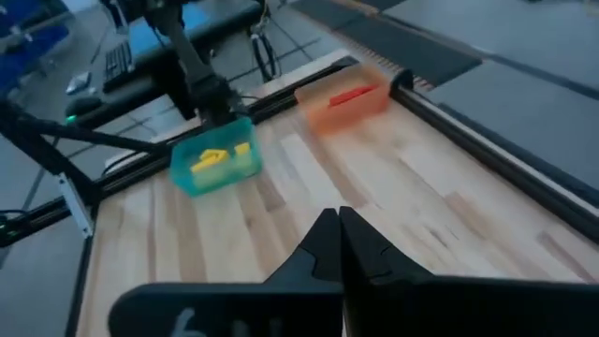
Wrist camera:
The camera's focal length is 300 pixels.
Can you estimate how far the teal bin @ <213, 168> is from the orange bin @ <346, 106>? Measure in m. Format: JSON
=> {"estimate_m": 0.308}
For the spot at pixel <505, 15> and the teal bin @ <213, 168>, which is farther from the camera? Format: JSON
=> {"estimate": "spot at pixel <505, 15>"}
Depth to the orange bin @ <346, 106>, please. Measure in m. Format: JSON
=> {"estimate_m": 0.656}
What's the camera's distance to the spot at pixel <22, 284>? Measure in m. Format: JSON
=> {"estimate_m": 0.619}
What is the depth value of the spot at pixel <541, 88>? Measure in m. Format: JSON
=> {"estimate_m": 1.880}
please estimate depth for the spot at pixel <133, 88>
Measure in m. Format: JSON
=> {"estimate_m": 1.039}
